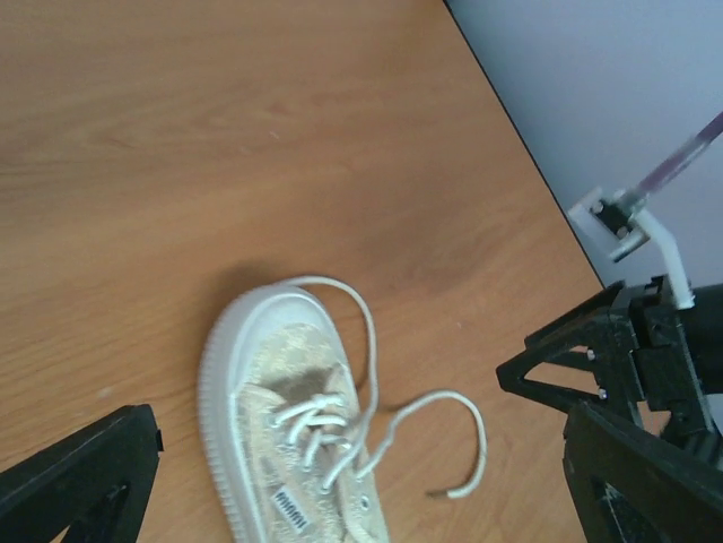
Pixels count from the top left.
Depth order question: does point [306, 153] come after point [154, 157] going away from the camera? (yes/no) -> Yes
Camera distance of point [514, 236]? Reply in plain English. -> Close to 52.4 cm.
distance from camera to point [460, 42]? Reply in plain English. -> It's 60.8 cm away.
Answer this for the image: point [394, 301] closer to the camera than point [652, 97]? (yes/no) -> Yes
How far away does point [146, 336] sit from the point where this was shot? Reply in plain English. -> The camera is 28.8 cm from point [146, 336].
